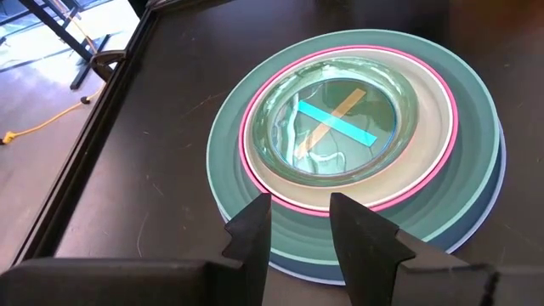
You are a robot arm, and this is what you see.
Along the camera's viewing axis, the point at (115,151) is 392 millimeters out.
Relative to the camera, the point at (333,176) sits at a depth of 235 millimeters.
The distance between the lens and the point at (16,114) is 2640 millimeters.
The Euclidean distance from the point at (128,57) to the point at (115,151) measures 219 millimeters.
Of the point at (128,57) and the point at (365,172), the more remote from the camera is the point at (128,57).
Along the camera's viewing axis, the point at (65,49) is 3081 millimeters out.
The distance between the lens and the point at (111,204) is 339 millimeters.
